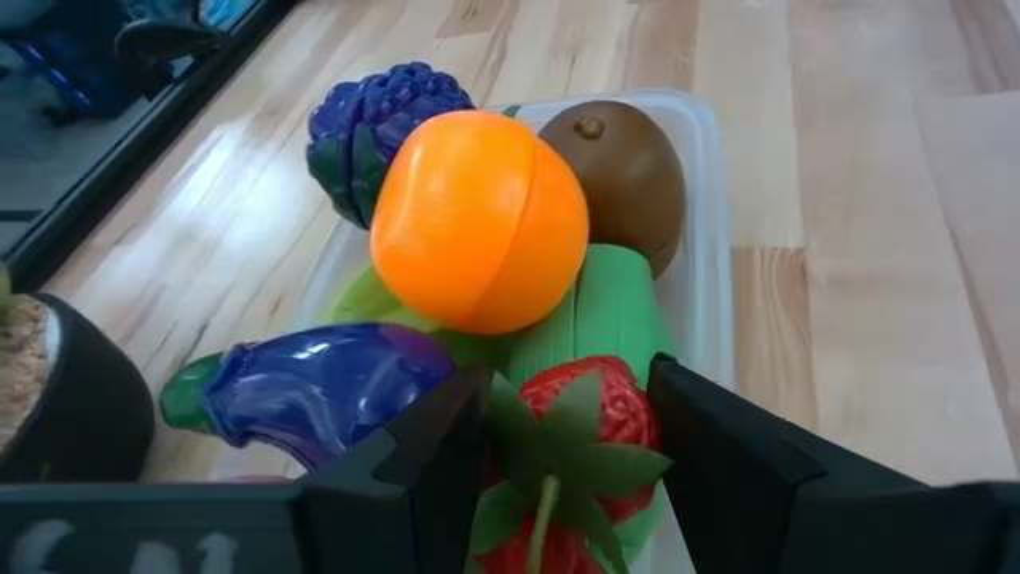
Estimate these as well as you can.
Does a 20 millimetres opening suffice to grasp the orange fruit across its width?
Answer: no
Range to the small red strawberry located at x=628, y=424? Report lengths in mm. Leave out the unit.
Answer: 90
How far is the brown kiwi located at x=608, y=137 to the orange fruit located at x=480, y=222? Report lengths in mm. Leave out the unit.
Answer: 58
